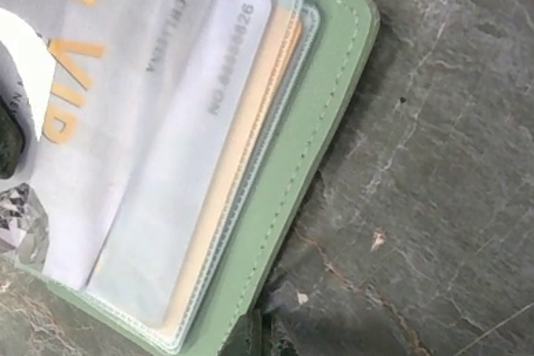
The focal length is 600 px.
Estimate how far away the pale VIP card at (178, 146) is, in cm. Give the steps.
Actual size ≈ 1.6 cm
Endpoints: (155, 137), (216, 162)
Apparent size = √((216 - 155)² + (162 - 137)²) = 66 px
Depth = focal length × actual size / apparent size = 600 × 1.6 / 66 = 14.5 cm
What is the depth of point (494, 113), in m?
0.126
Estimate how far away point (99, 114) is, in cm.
14.3
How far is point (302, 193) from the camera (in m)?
0.139
